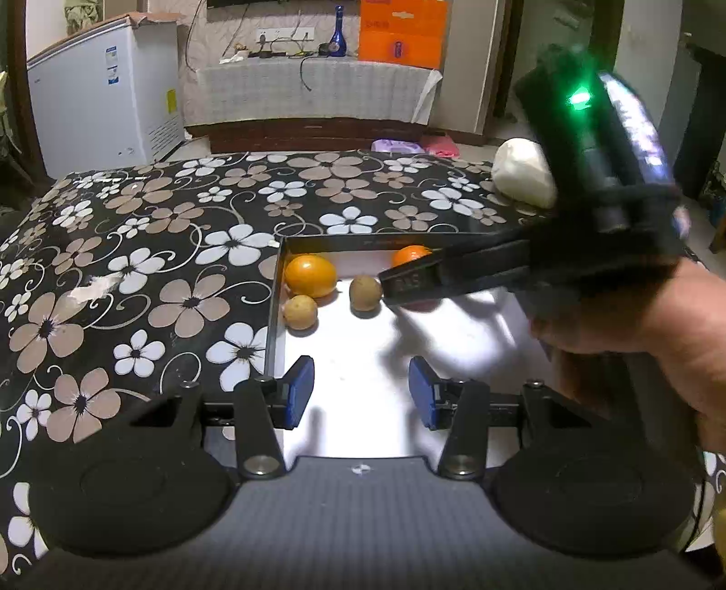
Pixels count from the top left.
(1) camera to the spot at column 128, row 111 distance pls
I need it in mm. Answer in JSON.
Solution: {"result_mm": 1209}
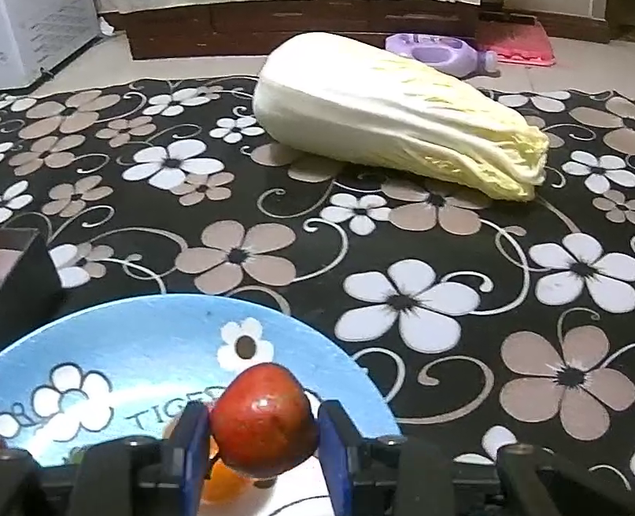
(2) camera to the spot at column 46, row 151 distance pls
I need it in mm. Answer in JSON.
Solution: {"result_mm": 477}
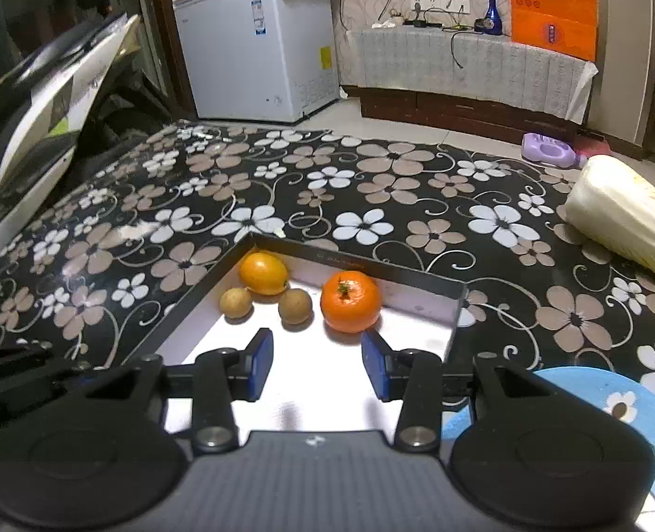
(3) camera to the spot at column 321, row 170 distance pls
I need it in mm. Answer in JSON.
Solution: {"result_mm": 435}
